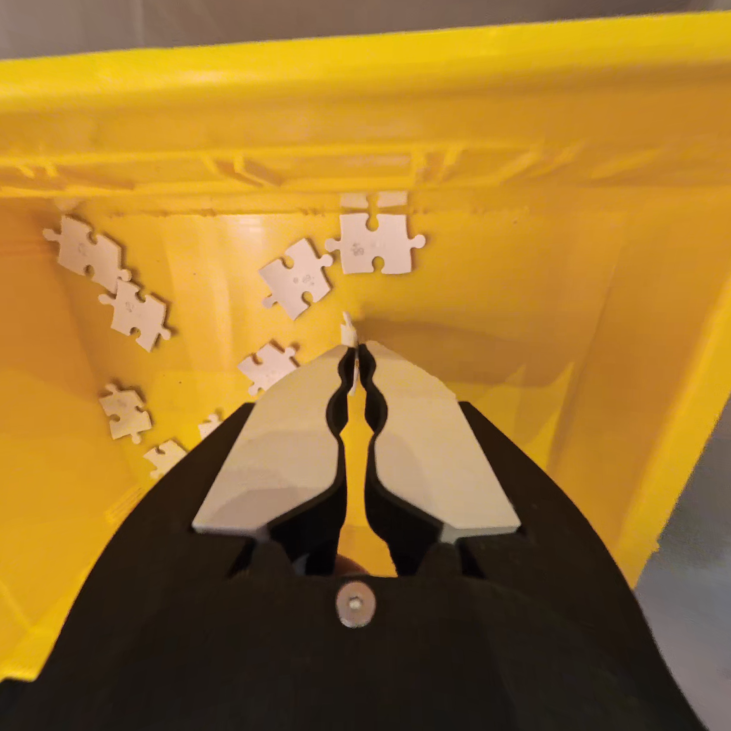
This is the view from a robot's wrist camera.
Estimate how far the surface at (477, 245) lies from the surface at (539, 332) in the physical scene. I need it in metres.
0.050 metres
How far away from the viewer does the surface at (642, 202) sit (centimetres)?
12.9 centimetres
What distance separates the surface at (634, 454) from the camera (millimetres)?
130 millimetres
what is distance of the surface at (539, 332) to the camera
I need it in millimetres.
156 millimetres
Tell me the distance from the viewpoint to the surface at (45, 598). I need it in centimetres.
16.8 centimetres
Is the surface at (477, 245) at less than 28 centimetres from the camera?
Yep
